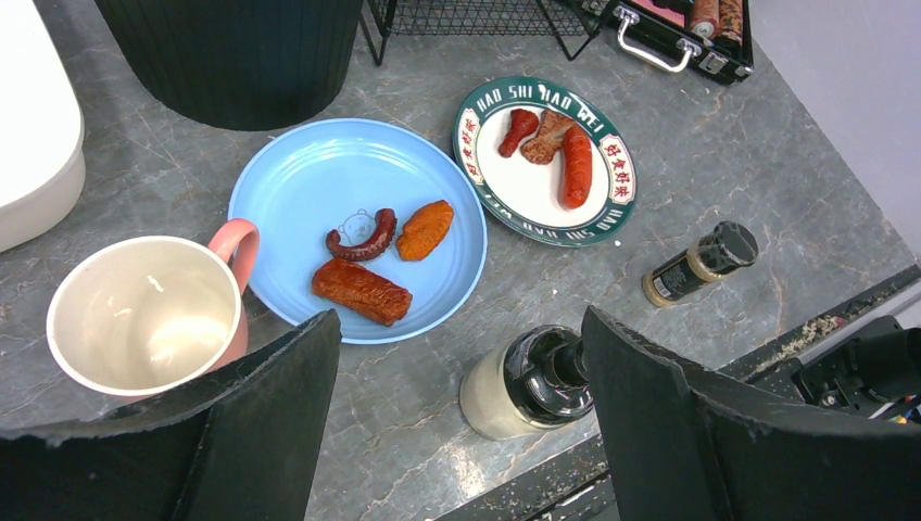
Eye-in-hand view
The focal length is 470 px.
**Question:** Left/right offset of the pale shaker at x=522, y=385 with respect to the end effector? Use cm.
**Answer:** 3.4 cm to the right.

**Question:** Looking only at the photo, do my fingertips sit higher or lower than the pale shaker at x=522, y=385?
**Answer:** In the photo, the fingertips appear higher than the pale shaker at x=522, y=385.

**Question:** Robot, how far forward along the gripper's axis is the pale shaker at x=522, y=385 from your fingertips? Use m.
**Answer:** Approximately 0.038 m.

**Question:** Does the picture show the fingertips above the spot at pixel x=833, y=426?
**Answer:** Yes.

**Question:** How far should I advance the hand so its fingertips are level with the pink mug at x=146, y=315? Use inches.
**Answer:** 2.9 in in the pointing direction.

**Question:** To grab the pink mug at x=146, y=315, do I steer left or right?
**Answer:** Left.

